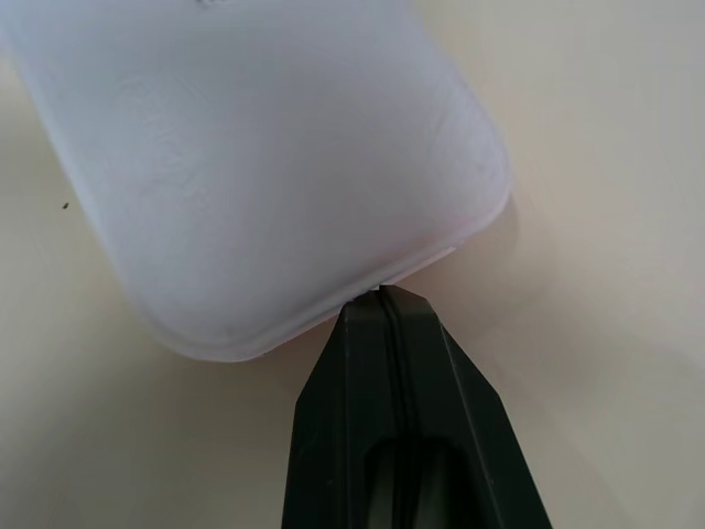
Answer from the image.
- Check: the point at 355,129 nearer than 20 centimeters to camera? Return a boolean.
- True
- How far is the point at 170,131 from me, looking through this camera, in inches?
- It's about 3.5 inches away.
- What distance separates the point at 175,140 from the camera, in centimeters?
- I'd say 8.9 centimeters.
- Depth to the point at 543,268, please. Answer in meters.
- 0.102 meters from the camera.
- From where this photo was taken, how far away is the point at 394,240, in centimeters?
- Roughly 8.8 centimeters from the viewpoint.
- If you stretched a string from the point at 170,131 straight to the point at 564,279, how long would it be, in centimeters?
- It's about 9.5 centimeters.
